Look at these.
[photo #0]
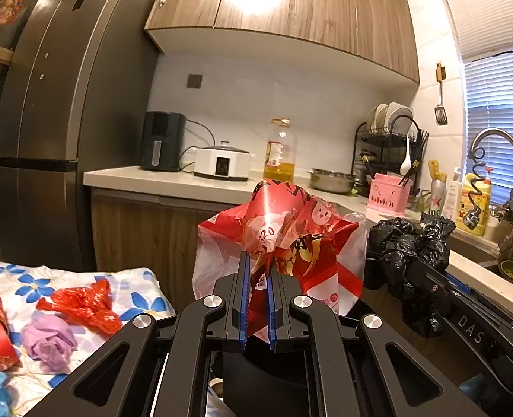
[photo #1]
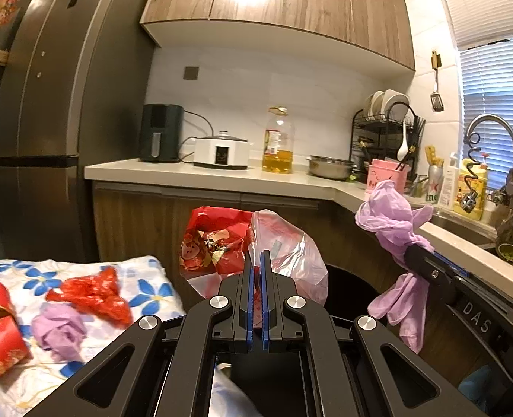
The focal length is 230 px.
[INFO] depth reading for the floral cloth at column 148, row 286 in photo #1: 0.381 metres
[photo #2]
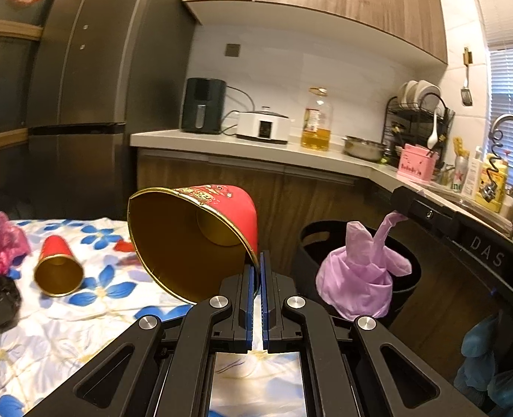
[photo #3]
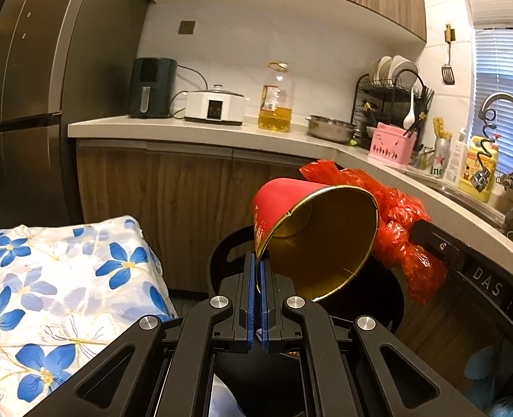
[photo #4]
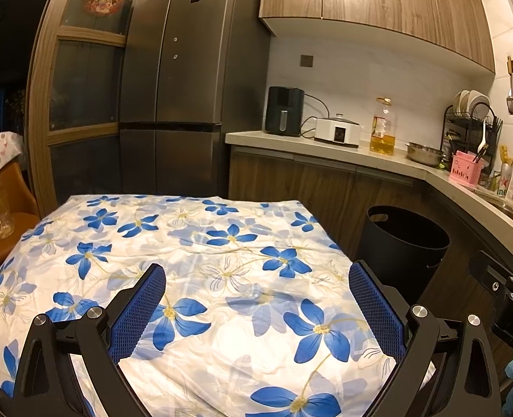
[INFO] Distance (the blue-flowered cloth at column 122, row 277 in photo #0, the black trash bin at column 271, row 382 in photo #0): 0.388 metres
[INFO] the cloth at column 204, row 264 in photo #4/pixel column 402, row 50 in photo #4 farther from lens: Pixel column 402, row 50 in photo #4
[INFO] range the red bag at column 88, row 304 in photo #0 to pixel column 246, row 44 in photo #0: 1.270 metres
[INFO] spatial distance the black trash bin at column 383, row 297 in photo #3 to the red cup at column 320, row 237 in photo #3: 0.161 metres
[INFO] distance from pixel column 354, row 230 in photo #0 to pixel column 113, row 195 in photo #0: 0.861 metres
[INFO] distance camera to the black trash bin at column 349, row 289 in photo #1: 0.354 metres
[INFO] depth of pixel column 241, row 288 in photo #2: 0.093 metres
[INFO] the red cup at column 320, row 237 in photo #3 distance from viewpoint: 0.167 metres
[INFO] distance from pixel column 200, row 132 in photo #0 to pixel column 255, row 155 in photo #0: 0.350 metres
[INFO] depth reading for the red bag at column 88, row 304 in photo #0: 0.247 metres
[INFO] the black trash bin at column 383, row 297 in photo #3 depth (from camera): 0.239 metres
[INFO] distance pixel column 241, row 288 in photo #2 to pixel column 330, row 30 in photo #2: 1.442 metres
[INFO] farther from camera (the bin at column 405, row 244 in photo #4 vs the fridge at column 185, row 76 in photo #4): The fridge
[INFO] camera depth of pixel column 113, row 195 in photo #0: 0.749 metres
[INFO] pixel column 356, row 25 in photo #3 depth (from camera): 0.886 metres
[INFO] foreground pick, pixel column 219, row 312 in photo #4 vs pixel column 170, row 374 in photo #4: Pixel column 170, row 374 in photo #4
